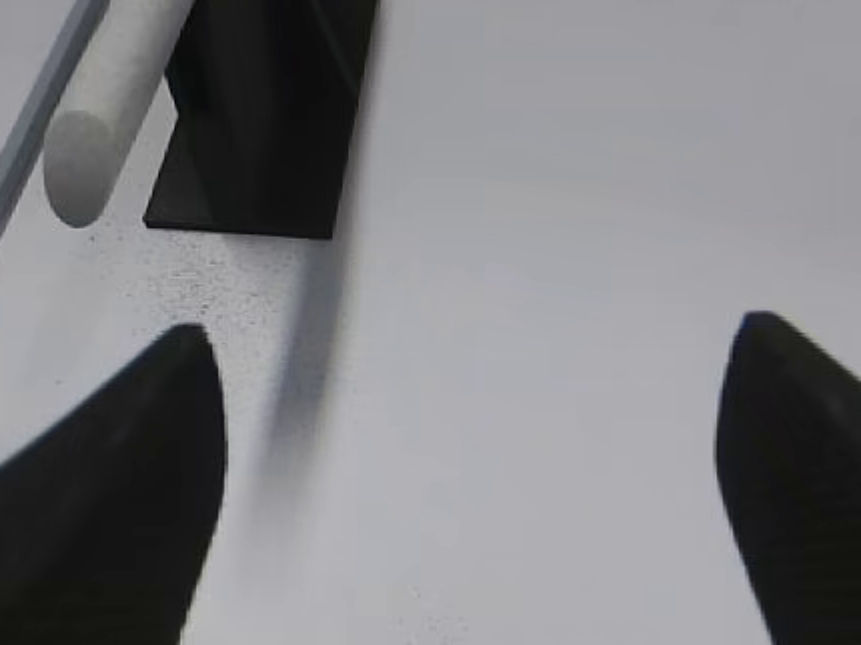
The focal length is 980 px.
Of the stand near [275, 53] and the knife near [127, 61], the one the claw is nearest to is the knife.
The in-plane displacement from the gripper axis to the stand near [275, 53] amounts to 7.8 cm left and 3.9 cm down.
